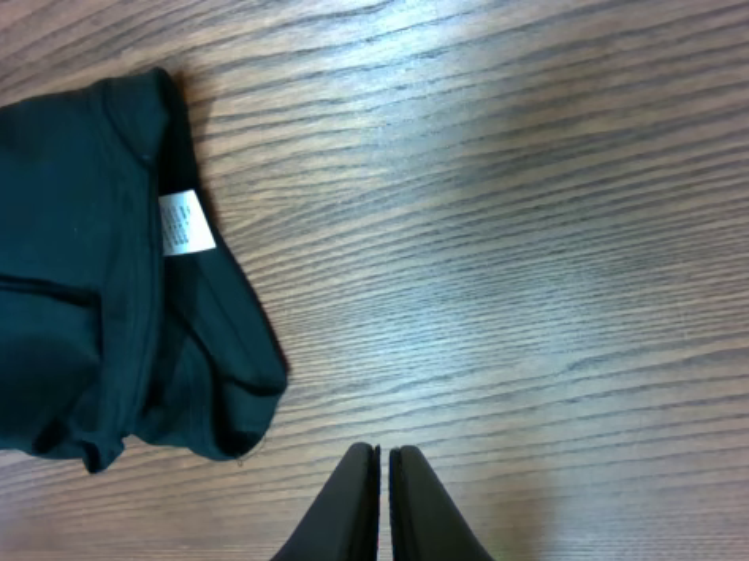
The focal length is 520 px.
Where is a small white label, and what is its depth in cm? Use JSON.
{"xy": [184, 222], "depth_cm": 21.4}
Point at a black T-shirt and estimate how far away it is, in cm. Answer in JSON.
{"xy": [7, 254], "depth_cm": 22.9}
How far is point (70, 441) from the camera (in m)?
0.262
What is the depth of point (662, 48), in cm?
16.0
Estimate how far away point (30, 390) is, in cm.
25.5
